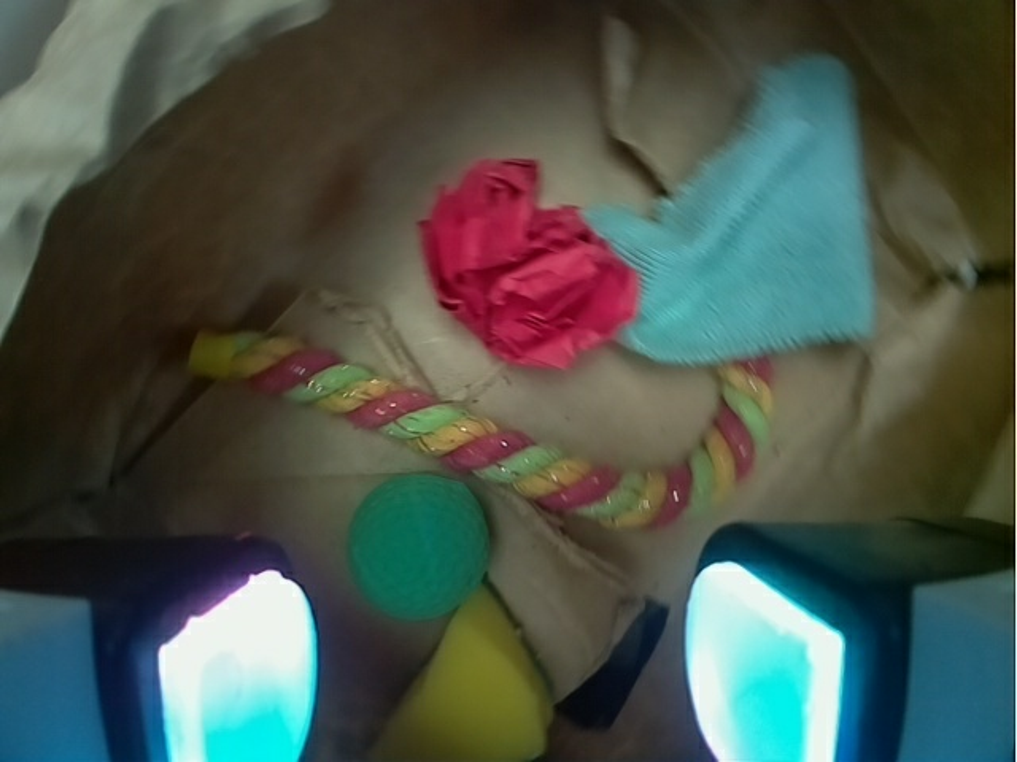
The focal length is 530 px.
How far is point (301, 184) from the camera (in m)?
0.17
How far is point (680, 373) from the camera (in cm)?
19.6
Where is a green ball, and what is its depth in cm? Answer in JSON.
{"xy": [418, 548], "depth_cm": 15.3}
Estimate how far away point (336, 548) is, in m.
0.18
